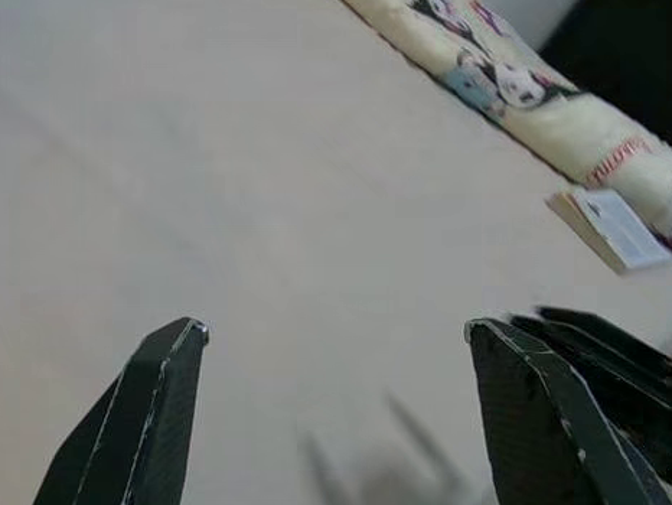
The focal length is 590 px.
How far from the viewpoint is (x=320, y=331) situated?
0.36 metres

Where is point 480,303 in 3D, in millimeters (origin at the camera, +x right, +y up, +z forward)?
(117, -41, 485)

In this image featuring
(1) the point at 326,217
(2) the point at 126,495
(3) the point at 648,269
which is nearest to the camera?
(2) the point at 126,495

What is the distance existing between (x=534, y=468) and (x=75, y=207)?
31.2 cm

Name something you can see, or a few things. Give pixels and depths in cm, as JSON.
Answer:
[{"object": "small booklet", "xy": [615, 227], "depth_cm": 81.5}]

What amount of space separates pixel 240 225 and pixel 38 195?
13.2 cm

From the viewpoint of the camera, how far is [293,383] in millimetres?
317

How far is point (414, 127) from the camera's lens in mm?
814

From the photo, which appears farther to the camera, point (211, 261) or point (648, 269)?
point (648, 269)

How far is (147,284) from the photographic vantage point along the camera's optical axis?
315 mm

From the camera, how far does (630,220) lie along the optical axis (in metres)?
0.86

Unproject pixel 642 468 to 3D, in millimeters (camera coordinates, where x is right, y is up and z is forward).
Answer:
(37, -26, 74)

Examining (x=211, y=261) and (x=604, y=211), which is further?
(x=604, y=211)

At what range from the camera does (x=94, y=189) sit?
1.168 feet

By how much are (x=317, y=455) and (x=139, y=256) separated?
0.486ft

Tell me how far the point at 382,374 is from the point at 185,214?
0.16m

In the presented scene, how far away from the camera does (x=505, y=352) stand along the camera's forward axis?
9.9cm

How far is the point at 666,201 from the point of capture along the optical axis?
90.1 cm
